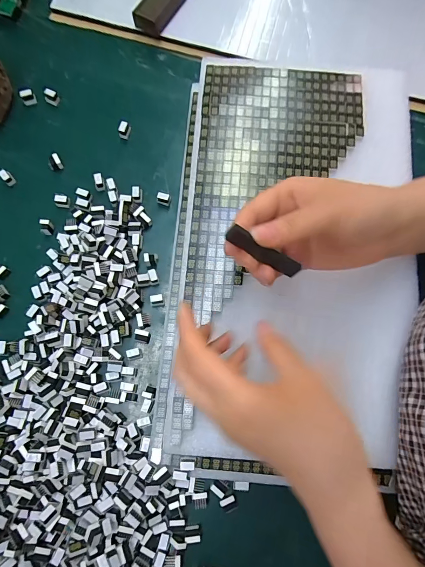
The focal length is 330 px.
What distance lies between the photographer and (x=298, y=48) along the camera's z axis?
405mm

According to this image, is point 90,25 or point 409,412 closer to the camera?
point 409,412

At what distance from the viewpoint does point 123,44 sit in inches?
16.08

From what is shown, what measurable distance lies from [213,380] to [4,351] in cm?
21.2

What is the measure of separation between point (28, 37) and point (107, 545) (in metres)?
0.520

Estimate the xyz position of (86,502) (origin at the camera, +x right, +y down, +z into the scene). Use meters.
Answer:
(-0.098, 0.172, 0.232)

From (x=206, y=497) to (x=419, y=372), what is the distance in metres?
0.189

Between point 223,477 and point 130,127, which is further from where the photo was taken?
point 130,127

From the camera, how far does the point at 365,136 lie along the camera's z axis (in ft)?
1.111

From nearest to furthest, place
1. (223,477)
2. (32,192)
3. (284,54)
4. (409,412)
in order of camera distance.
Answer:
(409,412) → (223,477) → (32,192) → (284,54)

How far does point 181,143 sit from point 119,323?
0.671 ft

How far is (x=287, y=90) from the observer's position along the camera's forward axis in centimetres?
35.3

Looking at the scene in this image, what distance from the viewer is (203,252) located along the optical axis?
29.6 centimetres

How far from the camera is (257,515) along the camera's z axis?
24.5 cm

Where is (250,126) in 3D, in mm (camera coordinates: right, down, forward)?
(36, -144, 339)

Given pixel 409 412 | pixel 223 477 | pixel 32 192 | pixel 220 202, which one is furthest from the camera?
pixel 32 192

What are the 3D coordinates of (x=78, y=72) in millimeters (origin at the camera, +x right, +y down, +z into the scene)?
(-148, -224, 396)

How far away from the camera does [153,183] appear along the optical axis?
1.167ft

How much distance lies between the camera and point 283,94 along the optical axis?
1.153ft

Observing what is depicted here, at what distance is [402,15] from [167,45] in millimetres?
276

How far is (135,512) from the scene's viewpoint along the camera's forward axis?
23.6 centimetres
